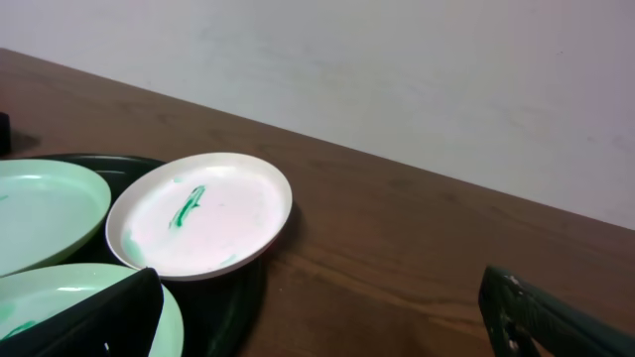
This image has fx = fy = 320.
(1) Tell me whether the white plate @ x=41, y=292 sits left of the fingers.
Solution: Yes.
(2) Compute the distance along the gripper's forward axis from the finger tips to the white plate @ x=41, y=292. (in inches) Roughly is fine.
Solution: Roughly 5 in ahead of the tips.
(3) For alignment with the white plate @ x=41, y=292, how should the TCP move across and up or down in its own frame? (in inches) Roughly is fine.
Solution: It's 8 in left and 4 in down.
